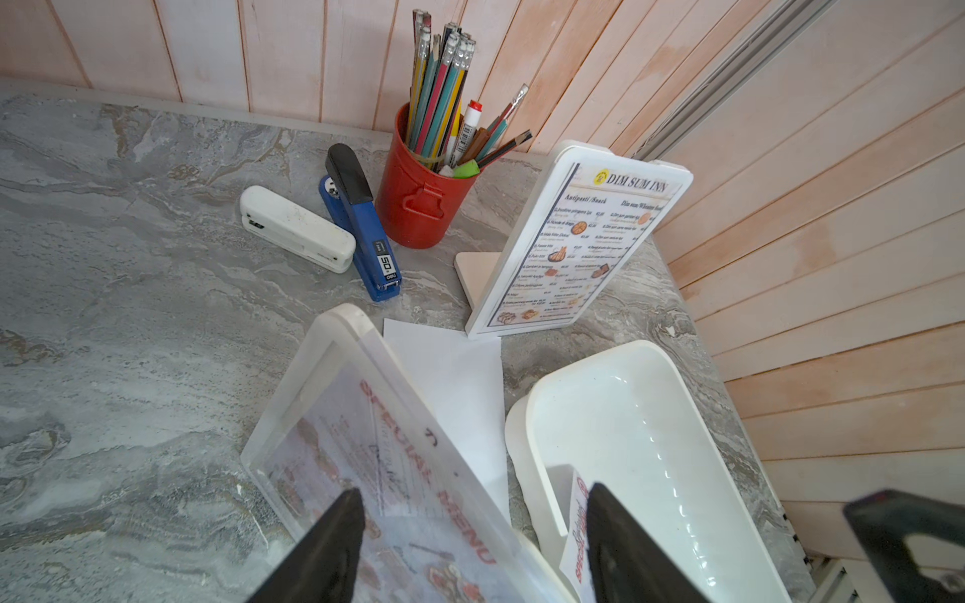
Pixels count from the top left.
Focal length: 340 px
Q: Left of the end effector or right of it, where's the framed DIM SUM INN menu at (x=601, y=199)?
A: Hmm, right.
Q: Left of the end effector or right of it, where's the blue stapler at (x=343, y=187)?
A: Hmm, left.
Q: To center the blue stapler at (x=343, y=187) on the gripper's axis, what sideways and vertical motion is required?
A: Move the gripper 12.8 cm left and 3.8 cm up.
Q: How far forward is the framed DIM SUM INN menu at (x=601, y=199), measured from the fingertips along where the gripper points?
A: About 23.3 cm along the axis.
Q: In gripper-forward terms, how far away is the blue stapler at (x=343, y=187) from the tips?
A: The blue stapler at (x=343, y=187): 28.4 cm.
